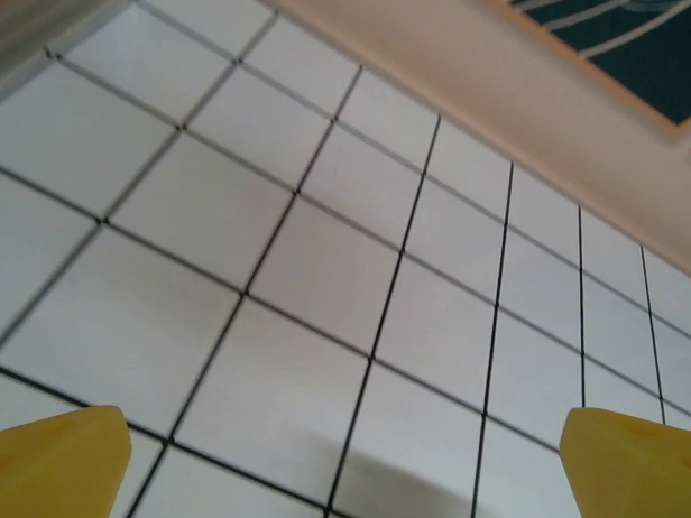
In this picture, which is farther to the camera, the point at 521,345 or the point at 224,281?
the point at 521,345

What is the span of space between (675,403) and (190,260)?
469 millimetres

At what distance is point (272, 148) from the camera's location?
1.191 ft

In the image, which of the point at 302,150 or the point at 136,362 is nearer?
the point at 136,362

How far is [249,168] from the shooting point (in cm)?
34.3

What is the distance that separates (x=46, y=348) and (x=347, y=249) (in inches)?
8.10

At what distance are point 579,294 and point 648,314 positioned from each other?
105 millimetres

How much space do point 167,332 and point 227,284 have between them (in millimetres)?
49

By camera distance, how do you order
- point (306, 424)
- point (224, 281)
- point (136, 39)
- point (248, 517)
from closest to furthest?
point (248, 517)
point (306, 424)
point (224, 281)
point (136, 39)

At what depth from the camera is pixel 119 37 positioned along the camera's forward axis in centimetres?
34.9

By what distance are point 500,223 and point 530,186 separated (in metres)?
0.087

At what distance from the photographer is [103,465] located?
84 millimetres

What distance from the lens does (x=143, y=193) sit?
0.296 m

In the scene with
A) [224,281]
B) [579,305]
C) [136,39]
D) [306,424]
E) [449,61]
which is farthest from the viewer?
[449,61]

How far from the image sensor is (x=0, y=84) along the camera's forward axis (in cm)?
28.9

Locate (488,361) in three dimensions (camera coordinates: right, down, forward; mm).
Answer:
(115, 83, 356)

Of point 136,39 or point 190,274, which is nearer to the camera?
point 190,274

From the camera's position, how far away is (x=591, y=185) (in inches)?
21.15

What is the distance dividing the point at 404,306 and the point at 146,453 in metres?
0.202

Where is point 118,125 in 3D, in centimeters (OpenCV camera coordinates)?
(-16.1, -9.5, 31.2)

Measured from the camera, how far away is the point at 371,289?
34.0cm

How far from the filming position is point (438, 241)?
1.296ft

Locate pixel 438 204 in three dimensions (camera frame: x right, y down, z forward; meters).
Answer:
(0.087, -0.051, 0.418)
